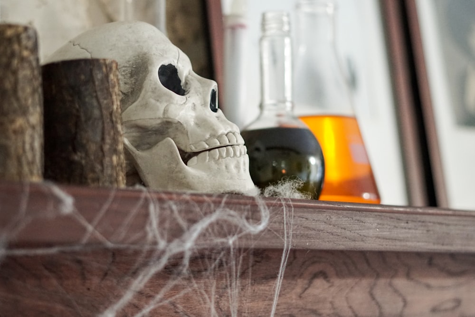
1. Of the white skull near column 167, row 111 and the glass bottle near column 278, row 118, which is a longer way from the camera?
the glass bottle
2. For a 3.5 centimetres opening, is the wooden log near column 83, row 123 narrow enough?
no
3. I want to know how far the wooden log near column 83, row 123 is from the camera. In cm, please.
69 centimetres
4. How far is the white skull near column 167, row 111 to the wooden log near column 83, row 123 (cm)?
11 centimetres
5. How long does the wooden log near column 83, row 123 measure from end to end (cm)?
10 centimetres
